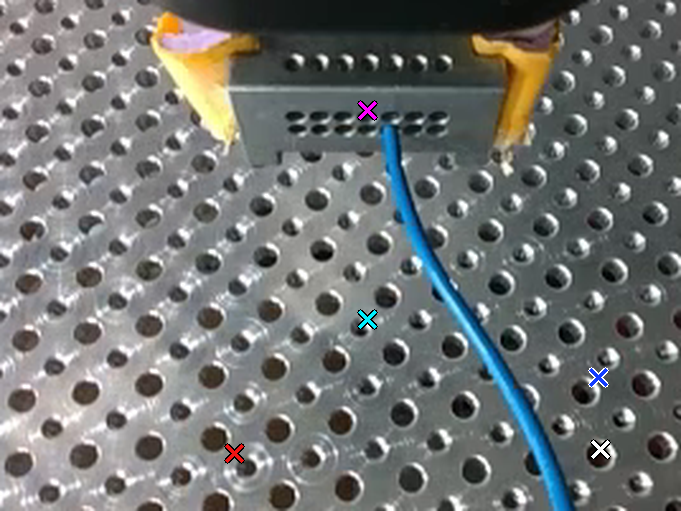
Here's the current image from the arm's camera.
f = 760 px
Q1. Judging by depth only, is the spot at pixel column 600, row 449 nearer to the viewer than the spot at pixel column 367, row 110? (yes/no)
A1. No

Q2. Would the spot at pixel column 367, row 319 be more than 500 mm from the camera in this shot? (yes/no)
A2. No

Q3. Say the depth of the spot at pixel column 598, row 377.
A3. 251 mm

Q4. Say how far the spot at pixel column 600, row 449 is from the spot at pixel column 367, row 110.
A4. 174 mm

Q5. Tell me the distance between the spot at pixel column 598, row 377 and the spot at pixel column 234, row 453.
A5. 120 mm

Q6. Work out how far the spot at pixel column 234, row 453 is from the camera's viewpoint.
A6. 245 mm

